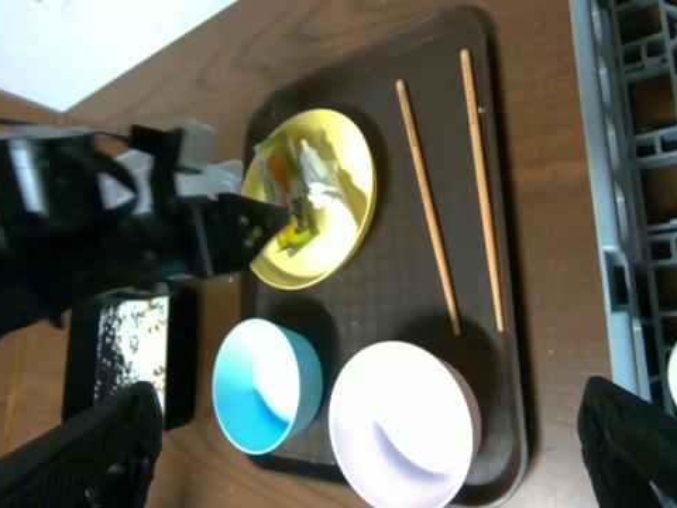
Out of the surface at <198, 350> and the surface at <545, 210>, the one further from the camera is the surface at <198, 350>.
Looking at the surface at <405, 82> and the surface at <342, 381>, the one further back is the surface at <405, 82>.
